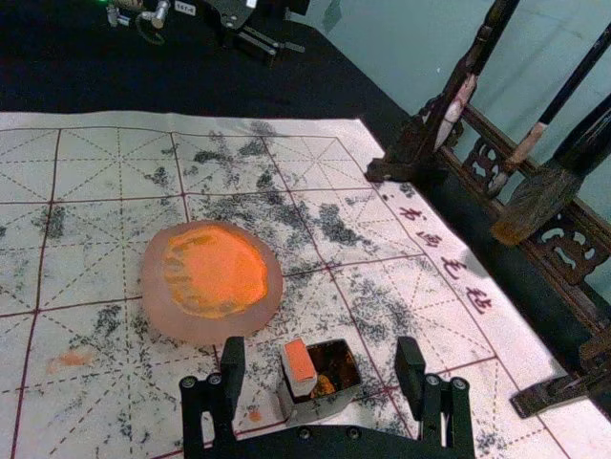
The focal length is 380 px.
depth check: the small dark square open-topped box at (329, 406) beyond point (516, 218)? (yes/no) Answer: no
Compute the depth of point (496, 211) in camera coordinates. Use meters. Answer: That's 0.310 meters.
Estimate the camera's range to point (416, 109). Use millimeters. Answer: The depth is 553 millimeters.
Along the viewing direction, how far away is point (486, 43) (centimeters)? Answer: About 30.6 centimeters from the camera.
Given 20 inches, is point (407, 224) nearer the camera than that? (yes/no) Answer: yes
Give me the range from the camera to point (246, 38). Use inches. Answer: 12.7 inches.
